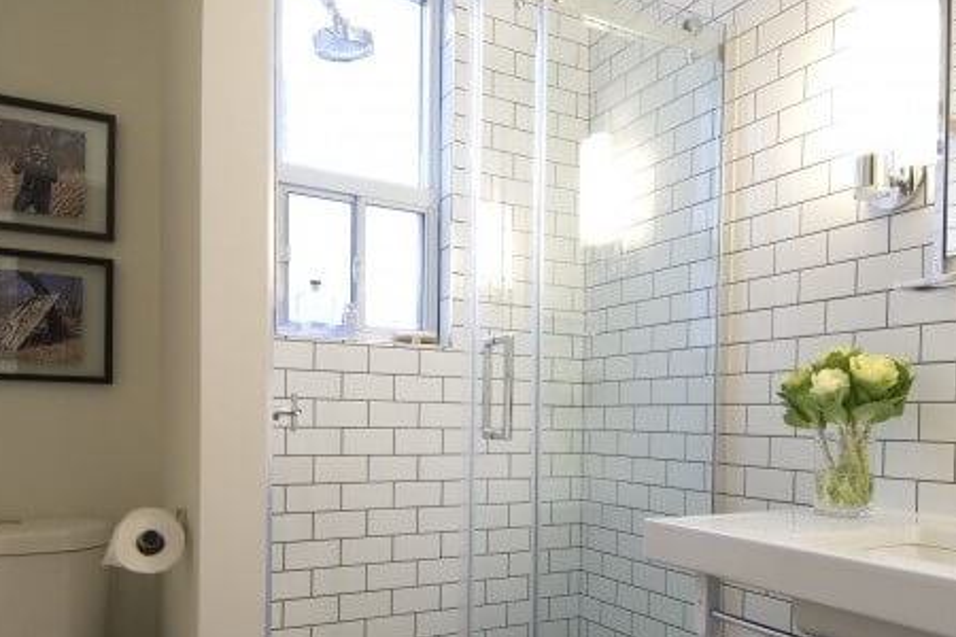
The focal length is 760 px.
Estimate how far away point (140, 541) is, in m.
1.659
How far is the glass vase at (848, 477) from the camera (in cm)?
172.7
